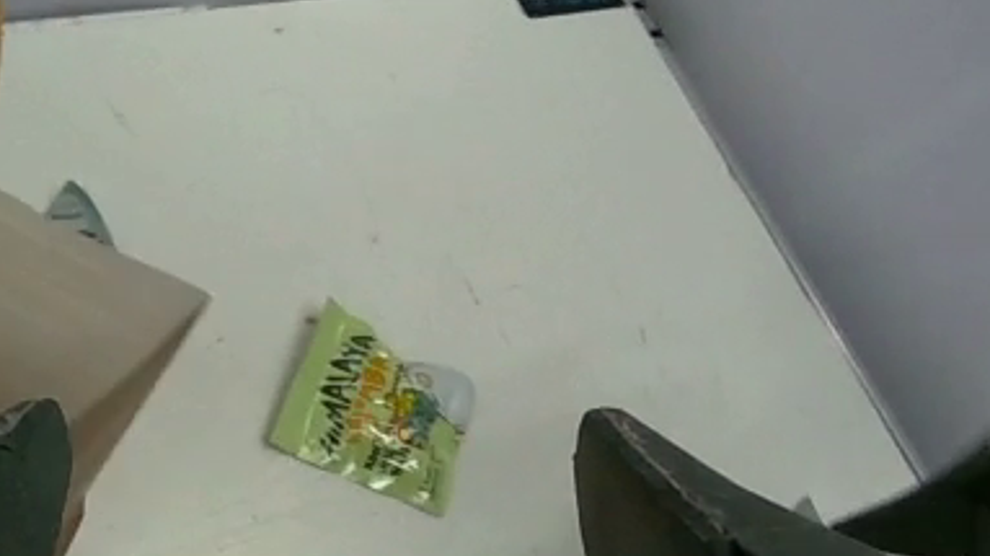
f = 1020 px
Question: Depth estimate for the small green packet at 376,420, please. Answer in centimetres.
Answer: 55.4cm

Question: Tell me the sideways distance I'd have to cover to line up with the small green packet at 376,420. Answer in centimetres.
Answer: right by 1.6cm

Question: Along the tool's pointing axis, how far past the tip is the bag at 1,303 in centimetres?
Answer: 8.5cm

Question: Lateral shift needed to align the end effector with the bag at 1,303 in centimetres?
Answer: left by 8.6cm

